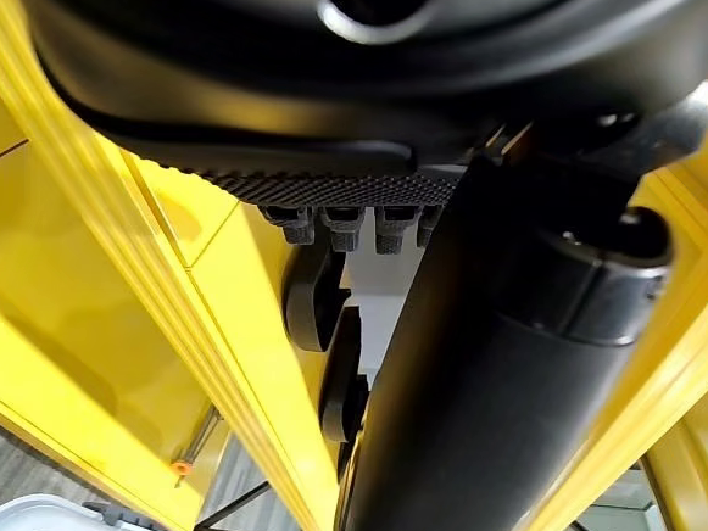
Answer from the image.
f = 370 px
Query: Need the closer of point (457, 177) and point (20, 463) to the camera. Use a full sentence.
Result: In the depth comparison of point (457, 177) and point (20, 463), the closer one is point (457, 177).
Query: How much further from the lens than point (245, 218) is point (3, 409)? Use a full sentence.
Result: Along the depth axis, point (3, 409) lies beyond point (245, 218) by 7.1 in.
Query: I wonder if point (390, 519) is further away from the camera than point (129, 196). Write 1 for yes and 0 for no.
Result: 0
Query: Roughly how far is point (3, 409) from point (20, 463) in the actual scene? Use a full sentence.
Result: From point (3, 409) to point (20, 463) it is 10.4 in.
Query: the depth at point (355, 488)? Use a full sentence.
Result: Point (355, 488) is at a depth of 3.7 in.
